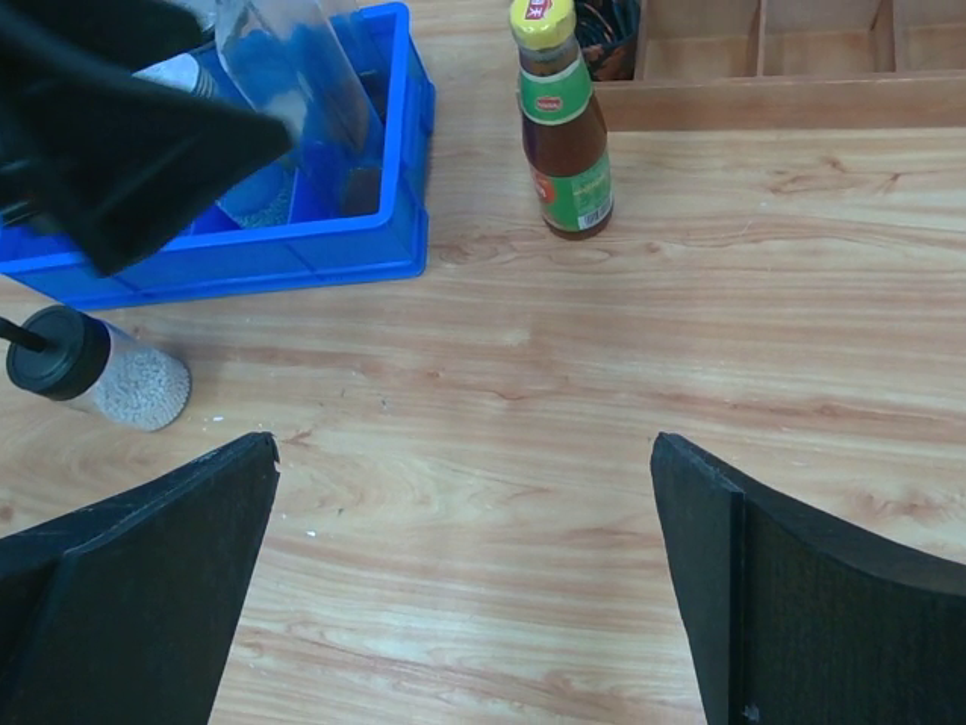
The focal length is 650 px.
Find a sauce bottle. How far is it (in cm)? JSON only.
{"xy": [562, 121], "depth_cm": 36.9}
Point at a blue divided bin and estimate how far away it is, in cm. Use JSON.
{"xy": [223, 261], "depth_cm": 48.9}
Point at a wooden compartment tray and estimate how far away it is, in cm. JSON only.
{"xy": [750, 64], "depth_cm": 48.2}
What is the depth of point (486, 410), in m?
0.458
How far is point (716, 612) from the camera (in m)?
0.107
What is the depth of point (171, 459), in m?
0.504
